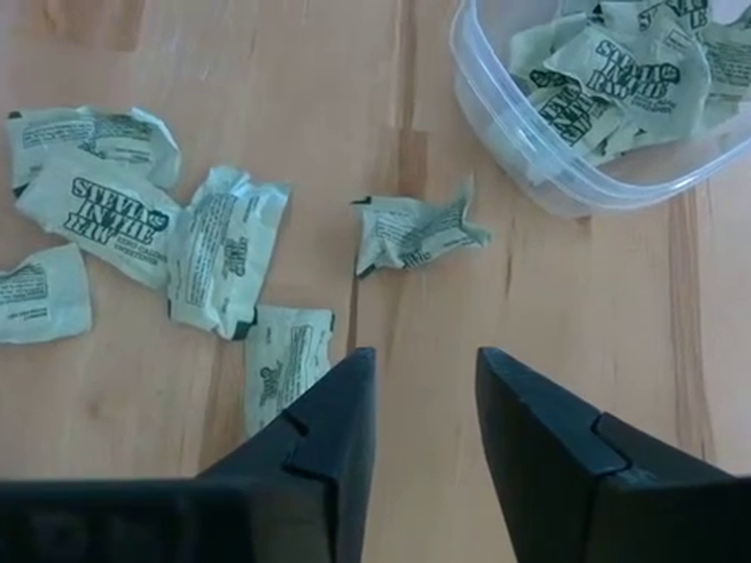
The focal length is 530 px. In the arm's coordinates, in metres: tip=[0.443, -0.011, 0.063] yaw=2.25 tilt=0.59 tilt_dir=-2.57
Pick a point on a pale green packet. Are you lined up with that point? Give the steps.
Pale green packet: pixel (127, 137)
Going straight down, the gripper lands at: (402, 389)
Error right in the picture ≈ -0.094 m
Error up in the picture ≈ 0.081 m
Picture right, in the arm's axes = (cos(yaw), sin(yaw)) = (cos(2.25), sin(2.25)) = (-0.628, 0.778)
Picture up, in the arm's axes = (-sin(yaw), cos(yaw)) = (-0.778, -0.628)
Move = error right · picture right + error up · picture up = -0.094 · (-0.628, 0.778) + 0.081 · (-0.778, -0.628) = (-0.004, -0.124) m
Goal = tip + move = (0.443, -0.011) + (-0.004, -0.124) = (0.439, -0.135) m
Distance to move = √((-0.004)² + (-0.124)²) = 0.124 m
Lined up (within 0.02 m)? 0.124 ≥ 0.02, so no
